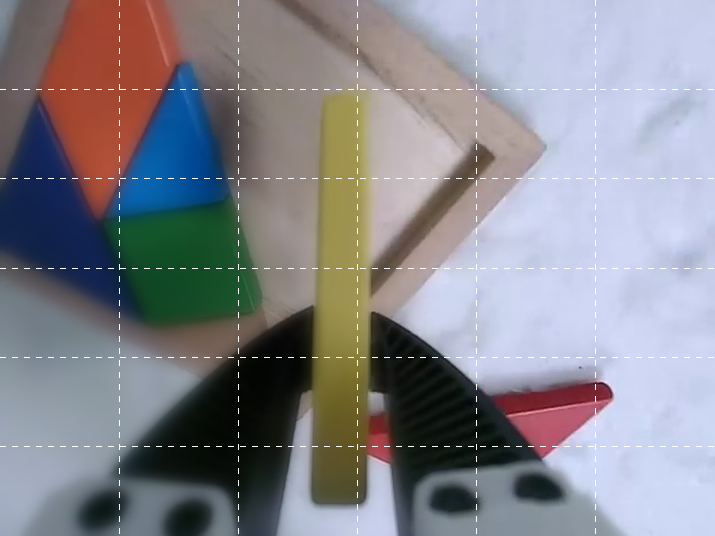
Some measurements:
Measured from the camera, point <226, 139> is 14 centimetres away.
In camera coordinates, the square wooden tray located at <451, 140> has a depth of 14 centimetres.
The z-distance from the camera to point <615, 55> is 13 centimetres.
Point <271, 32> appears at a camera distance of 13 centimetres.
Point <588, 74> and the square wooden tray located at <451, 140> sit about 4 centimetres from each other.
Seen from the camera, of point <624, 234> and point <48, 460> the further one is point <48, 460>.
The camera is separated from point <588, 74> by 13 centimetres.
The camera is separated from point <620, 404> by 18 centimetres.
